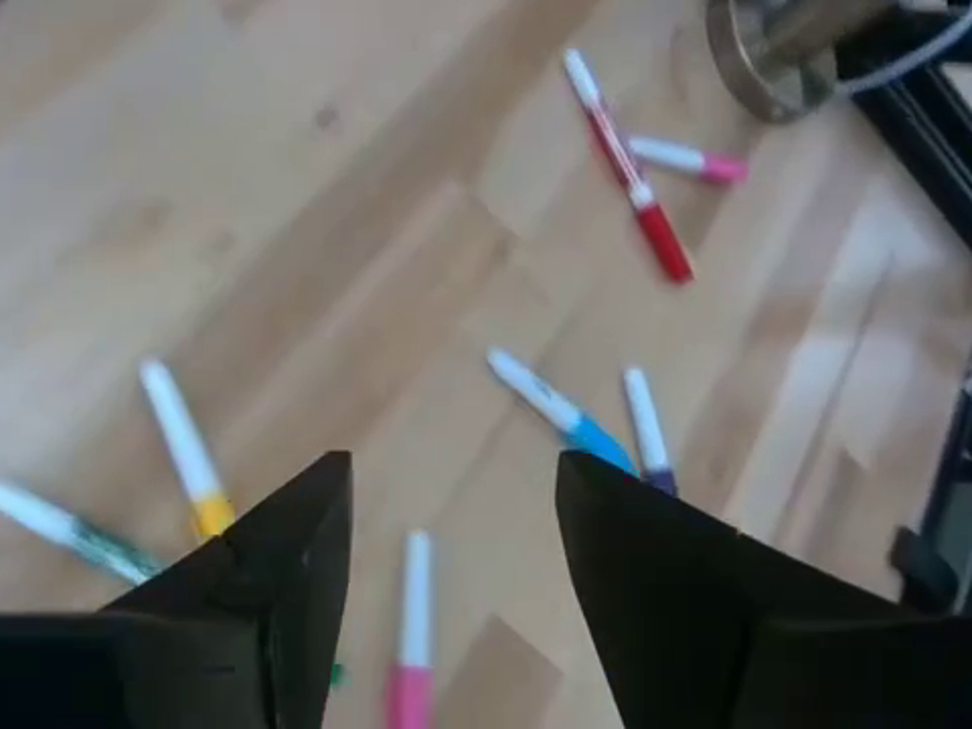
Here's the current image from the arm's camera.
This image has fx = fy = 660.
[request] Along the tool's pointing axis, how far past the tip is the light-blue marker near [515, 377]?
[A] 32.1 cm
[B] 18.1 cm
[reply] [B] 18.1 cm
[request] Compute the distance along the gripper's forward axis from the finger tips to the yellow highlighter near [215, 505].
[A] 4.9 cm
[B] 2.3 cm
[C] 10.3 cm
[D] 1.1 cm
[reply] [C] 10.3 cm
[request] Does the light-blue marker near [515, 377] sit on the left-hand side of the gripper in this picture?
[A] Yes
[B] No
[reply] [B] No
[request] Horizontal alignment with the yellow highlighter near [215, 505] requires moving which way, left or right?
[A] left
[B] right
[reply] [A] left
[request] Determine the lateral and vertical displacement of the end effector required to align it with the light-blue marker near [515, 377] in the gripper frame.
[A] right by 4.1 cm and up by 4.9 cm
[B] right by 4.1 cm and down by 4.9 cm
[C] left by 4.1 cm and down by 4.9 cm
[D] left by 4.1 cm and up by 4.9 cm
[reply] [B] right by 4.1 cm and down by 4.9 cm
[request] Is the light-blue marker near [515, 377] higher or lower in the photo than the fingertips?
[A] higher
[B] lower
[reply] [A] higher
